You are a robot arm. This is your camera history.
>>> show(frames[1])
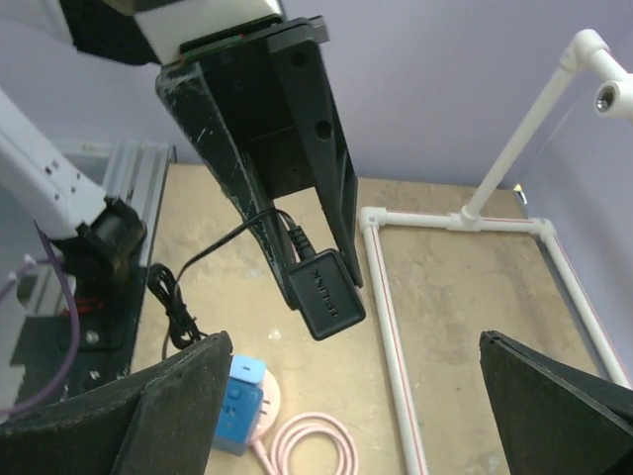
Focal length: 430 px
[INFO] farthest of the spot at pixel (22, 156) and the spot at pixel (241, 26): spot at pixel (22, 156)
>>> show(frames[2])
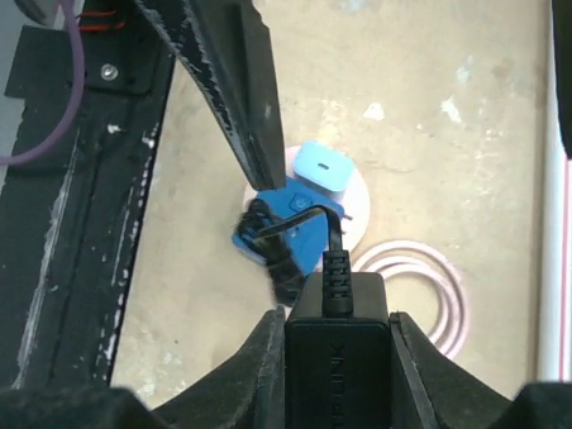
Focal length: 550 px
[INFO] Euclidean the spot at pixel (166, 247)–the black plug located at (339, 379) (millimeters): 353
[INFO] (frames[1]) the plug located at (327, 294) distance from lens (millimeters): 183
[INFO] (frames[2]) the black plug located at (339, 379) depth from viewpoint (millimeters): 127
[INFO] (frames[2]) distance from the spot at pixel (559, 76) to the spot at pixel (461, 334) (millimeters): 340
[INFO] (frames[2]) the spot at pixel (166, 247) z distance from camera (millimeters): 463
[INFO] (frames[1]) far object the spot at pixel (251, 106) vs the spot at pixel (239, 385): spot at pixel (251, 106)
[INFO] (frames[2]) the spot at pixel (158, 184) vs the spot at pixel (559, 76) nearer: spot at pixel (559, 76)
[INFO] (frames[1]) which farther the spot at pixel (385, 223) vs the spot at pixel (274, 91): spot at pixel (385, 223)
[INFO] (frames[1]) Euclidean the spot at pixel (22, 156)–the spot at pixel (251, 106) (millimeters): 347
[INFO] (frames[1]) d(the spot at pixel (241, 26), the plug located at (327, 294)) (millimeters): 123
